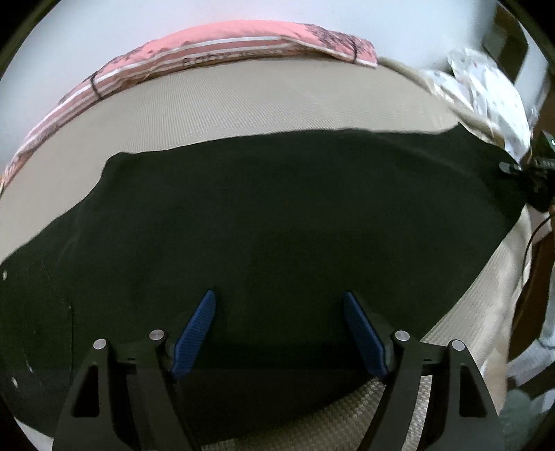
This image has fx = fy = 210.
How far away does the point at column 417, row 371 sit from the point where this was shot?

4.8 cm

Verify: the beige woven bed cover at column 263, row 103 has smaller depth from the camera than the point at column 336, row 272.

No

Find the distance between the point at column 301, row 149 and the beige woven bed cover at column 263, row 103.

11.7 cm

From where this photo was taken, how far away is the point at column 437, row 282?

11.9 cm

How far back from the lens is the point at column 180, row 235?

13.1 cm

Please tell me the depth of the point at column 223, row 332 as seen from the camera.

10.4 cm

